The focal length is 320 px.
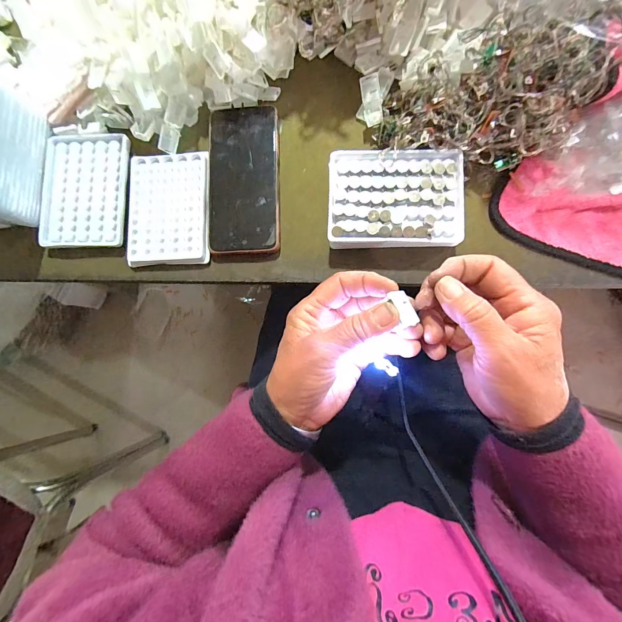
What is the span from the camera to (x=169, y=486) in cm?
25.5

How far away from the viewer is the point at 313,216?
349 mm

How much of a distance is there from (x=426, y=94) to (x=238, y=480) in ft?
1.255

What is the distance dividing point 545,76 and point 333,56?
0.701ft

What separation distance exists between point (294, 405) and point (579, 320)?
112.1cm

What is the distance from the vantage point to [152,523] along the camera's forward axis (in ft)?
0.813

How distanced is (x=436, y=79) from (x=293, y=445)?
35.0 centimetres

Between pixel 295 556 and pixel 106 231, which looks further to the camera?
pixel 106 231

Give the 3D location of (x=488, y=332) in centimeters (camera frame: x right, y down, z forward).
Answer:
(11.4, 1.4, 20.5)

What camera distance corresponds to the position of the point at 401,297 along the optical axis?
0.774 ft

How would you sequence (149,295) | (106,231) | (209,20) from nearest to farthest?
(209,20), (106,231), (149,295)

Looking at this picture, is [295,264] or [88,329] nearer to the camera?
[295,264]

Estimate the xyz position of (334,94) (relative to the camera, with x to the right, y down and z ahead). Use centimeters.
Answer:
(2.7, -24.4, 36.0)

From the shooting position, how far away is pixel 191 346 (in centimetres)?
110.4

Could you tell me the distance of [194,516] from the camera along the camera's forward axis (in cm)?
24.5

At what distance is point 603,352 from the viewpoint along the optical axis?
97.3 centimetres

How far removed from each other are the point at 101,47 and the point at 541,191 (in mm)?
466

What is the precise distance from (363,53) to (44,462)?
1.392 meters

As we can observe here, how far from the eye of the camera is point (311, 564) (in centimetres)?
20.6

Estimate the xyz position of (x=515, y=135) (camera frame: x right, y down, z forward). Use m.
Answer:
(0.190, -0.163, 0.297)

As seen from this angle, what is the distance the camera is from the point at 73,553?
24.1 cm

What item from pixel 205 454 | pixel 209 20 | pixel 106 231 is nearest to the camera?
pixel 205 454

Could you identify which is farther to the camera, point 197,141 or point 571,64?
point 197,141
